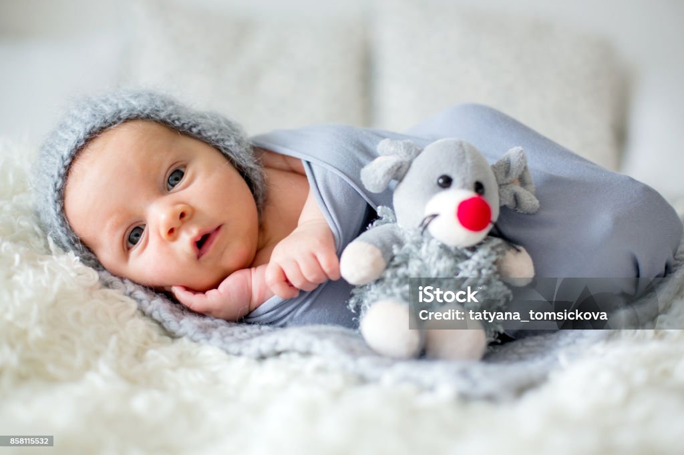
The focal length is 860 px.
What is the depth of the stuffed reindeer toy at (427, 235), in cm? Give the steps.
Edges: (439, 139), (438, 359)
Actual span ≈ 10.5 cm
Span in pixels = sqrt((439 - 438)^2 + (359 - 139)^2) = 220 px
Depth = focal length * actual span / span in pixels = 860 * 10.5 / 220 = 41.0 cm
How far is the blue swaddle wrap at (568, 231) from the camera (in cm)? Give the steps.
Edges: (248, 313), (668, 269)
Actual span ≈ 23.2 cm
Span in pixels = sqrt((668 - 248)^2 + (313 - 269)^2) = 422 px
Depth = focal length * actual span / span in pixels = 860 * 23.2 / 422 = 47.3 cm
